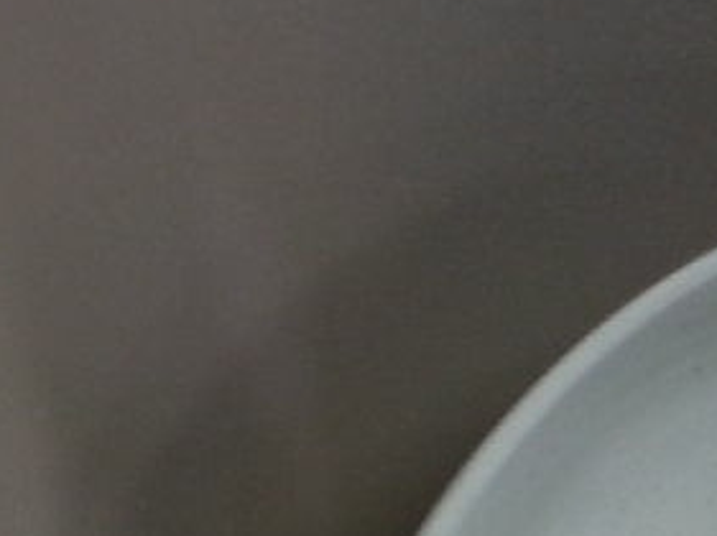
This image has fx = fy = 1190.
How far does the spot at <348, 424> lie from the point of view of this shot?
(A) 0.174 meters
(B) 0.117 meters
(A)
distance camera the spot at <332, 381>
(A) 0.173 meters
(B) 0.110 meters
(A)
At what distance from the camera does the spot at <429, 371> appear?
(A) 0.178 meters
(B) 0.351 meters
(A)
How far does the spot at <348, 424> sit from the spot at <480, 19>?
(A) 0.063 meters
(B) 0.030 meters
(A)
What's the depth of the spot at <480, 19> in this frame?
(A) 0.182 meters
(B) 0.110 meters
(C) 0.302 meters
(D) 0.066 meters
(A)
